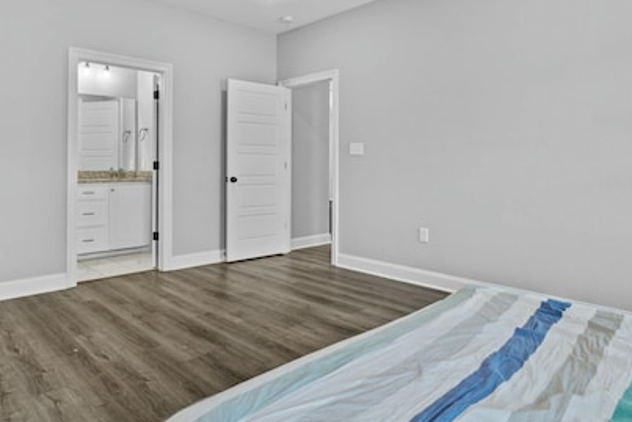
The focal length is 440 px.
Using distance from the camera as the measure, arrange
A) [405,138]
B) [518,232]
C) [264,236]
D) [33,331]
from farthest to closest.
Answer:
[264,236] → [405,138] → [518,232] → [33,331]

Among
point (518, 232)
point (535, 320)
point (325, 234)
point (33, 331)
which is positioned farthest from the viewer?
point (325, 234)

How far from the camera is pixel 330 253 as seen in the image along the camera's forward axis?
5519 millimetres

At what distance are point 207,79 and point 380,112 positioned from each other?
1952 millimetres

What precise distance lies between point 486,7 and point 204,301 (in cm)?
333

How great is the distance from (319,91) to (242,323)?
3733mm

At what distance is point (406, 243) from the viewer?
14.0 ft

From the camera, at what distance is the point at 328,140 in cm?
621

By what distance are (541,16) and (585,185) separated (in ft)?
4.28

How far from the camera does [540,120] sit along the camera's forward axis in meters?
3.35

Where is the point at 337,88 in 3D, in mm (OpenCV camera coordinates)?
(237, -1351, 4716)

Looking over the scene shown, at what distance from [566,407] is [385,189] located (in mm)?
3420

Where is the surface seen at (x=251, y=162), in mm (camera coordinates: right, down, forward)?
(-752, -585, 5084)

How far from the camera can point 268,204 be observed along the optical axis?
17.4 feet

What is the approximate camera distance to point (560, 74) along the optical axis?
10.5 ft

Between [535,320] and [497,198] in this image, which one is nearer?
[535,320]

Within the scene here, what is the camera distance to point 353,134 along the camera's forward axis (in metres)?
4.64

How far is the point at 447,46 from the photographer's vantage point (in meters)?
3.82

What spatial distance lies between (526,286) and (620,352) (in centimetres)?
232

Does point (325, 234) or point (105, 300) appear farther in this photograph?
point (325, 234)

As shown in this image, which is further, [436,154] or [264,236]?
[264,236]

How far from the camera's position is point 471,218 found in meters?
3.81

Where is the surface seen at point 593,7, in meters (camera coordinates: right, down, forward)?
(1.94, -1.44, 3.02)
